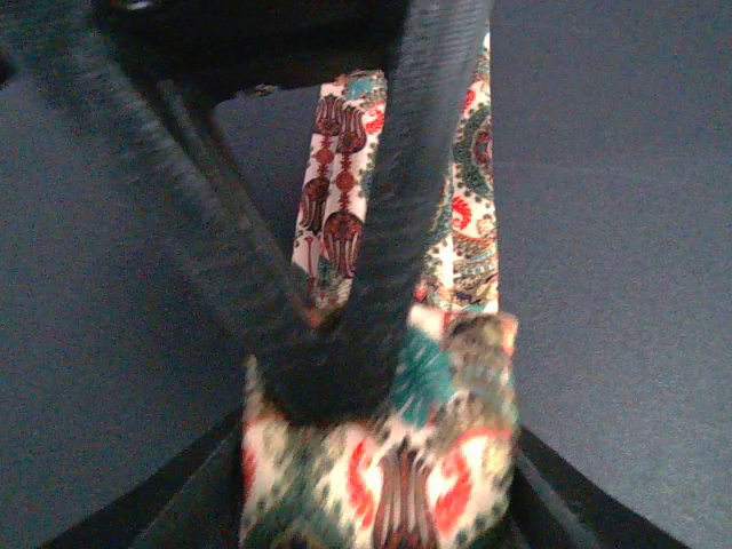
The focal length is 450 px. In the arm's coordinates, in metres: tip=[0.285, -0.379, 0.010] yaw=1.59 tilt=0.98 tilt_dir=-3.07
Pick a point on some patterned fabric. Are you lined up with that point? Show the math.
Patterned fabric: pixel (418, 475)
Going straight down, the gripper lands at: (369, 433)
Offset right in the picture: about 0.010 m
Offset up in the picture: about -0.011 m
Picture right, in the arm's axes = (cos(yaw), sin(yaw)) = (cos(1.59), sin(1.59)) = (-0.019, 1.000)
Picture up, in the arm's axes = (-sin(yaw), cos(yaw)) = (-1.000, -0.019)
Move = offset right * picture right + offset up * picture up = 0.010 * (-0.019, 1.000) + (-0.011) * (-1.000, -0.019) = (0.011, 0.010) m
Goal = tip + move = (0.285, -0.379) + (0.011, 0.010) = (0.296, -0.369) m
Length of the move = sqrt(0.011^2 + 0.010^2) = 0.015 m
Lined up (within 0.02 m)? 0.015 < 0.02, so yes
